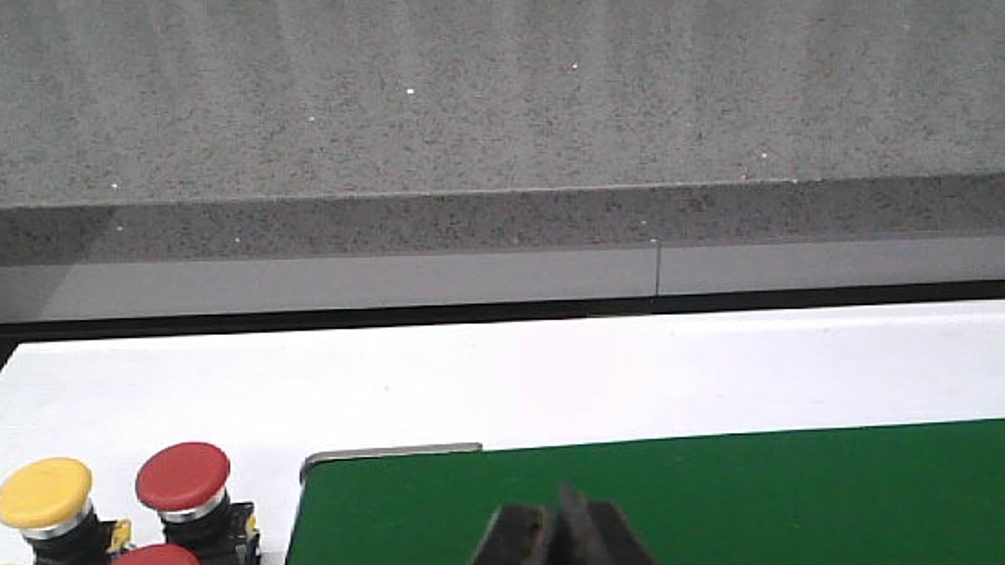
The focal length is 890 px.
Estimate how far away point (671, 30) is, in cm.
73.0
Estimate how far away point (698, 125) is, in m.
0.588
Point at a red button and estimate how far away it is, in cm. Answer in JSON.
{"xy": [185, 474], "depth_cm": 38.2}
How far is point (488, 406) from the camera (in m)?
0.521
